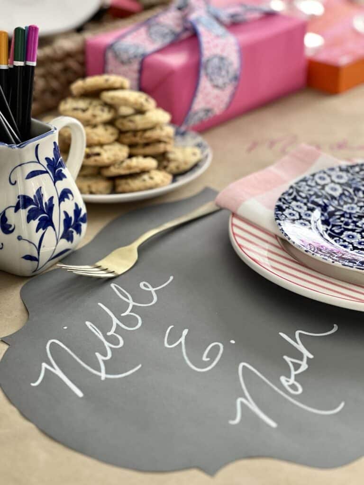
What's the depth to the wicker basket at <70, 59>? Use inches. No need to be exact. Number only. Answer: 44
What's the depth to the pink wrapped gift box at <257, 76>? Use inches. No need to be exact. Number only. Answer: 45
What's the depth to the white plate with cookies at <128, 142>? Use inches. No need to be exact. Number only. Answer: 37
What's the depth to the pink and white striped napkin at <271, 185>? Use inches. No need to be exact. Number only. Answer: 36
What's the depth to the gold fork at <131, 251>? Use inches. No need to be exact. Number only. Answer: 34
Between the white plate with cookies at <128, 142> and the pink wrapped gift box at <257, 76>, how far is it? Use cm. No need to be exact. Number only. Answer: 26
